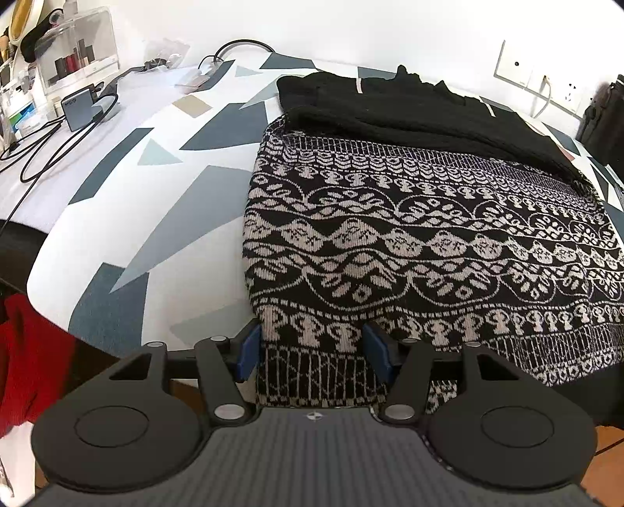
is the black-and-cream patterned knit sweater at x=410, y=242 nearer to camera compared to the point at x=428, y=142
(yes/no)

yes

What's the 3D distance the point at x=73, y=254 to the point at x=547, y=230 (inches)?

18.0

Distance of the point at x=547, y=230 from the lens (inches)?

9.2

